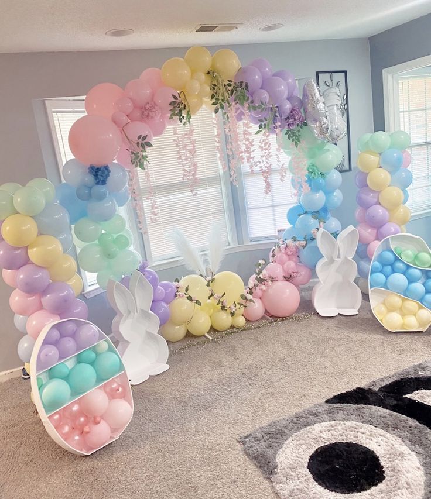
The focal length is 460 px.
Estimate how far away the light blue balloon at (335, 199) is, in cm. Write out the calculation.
Edge pixels: (334, 190), (334, 209)
Real size ≈ 16.5 cm
Size in pixels = 209 - 190 = 19 px
Distance from the camera = focal length · real size / size in pixels = 460 · 16.5 / 19 = 399.5 cm
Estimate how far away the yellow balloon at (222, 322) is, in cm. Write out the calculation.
Edge pixels: (210, 320), (232, 320)
Real size ≈ 17.6 cm
Size in pixels = 232 - 210 = 22 px
Distance from the camera = focal length · real size / size in pixels = 460 · 17.6 / 22 = 368.0 cm
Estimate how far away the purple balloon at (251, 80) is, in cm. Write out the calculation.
Edge pixels: (239, 70), (260, 87)
Real size ≈ 19.7 cm
Size in pixels = √((260 - 239)² + (87 - 70)²) = 27 px
Distance from the camera = focal length · real size / size in pixels = 460 · 19.7 / 27 = 335.6 cm
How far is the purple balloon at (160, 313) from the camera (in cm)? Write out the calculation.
Edge pixels: (160, 300), (160, 325)
Real size ≈ 18.8 cm
Size in pixels = 325 - 300 = 25 px
Distance from the camera = focal length · real size / size in pixels = 460 · 18.8 / 25 = 345.9 cm
